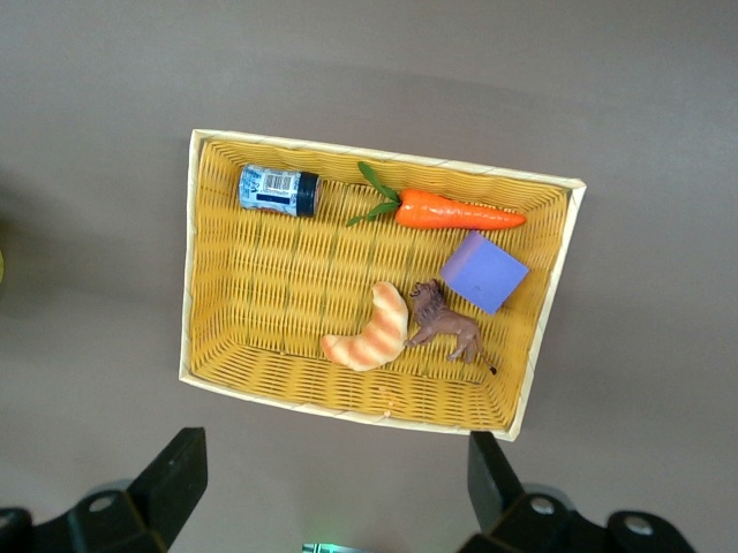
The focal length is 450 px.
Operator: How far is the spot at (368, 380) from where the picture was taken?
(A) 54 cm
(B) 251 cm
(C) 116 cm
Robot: A
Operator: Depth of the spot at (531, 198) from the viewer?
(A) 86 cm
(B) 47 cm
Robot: B
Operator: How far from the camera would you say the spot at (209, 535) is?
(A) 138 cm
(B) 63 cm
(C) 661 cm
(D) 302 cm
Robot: B
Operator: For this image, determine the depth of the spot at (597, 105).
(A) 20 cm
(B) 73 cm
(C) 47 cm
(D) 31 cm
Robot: C
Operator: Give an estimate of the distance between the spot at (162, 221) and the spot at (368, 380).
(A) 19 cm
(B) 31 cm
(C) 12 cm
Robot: B
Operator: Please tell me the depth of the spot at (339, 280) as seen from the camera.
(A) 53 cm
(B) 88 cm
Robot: A
